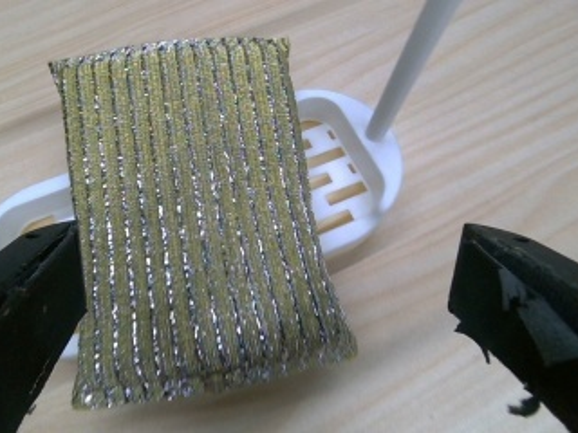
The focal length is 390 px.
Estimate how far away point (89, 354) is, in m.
0.117
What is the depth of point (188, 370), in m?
0.116
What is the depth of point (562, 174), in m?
0.170
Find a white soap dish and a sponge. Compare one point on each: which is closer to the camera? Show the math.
White soap dish: pixel (360, 170), depth ≈ 16.0 cm
Sponge: pixel (197, 217), depth ≈ 12.9 cm
Compare the depths: 12.9 < 16.0
Closer: sponge
